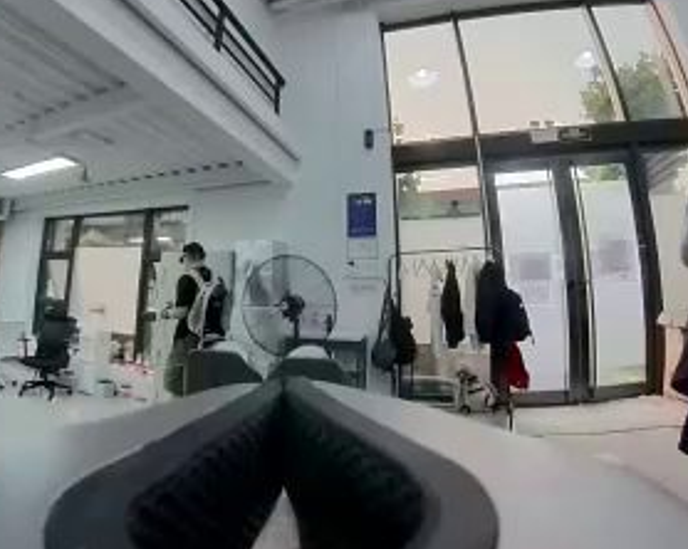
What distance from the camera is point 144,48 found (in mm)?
1648

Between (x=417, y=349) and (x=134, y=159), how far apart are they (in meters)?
3.522

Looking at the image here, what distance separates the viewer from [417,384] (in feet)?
11.651

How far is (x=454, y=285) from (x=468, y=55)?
2.641 m

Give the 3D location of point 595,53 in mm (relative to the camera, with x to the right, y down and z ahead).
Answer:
(2956, -2335, 3435)

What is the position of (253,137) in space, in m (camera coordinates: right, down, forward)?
(-0.757, -1.155, 2.950)

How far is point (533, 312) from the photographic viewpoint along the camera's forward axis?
11.566 ft

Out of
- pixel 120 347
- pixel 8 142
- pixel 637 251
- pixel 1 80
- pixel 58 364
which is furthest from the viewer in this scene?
pixel 120 347

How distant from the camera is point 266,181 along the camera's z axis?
154.85 inches

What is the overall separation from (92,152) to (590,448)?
507.6 centimetres

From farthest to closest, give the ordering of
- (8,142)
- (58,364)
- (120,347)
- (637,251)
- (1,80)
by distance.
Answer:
1. (120,347)
2. (58,364)
3. (637,251)
4. (8,142)
5. (1,80)

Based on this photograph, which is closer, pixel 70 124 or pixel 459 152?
pixel 70 124

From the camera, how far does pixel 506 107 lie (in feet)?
11.945

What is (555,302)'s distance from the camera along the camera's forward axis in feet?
11.410

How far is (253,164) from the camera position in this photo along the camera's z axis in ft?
10.759

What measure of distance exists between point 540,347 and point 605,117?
2.454 meters

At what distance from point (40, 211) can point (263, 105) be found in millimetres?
4550

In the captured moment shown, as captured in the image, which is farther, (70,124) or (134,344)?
(134,344)

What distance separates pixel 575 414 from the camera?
311.4 cm

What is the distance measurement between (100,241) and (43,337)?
1565 mm

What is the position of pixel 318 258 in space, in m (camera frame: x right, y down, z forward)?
(-0.254, -0.155, 3.729)

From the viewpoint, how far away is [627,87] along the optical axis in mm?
3331
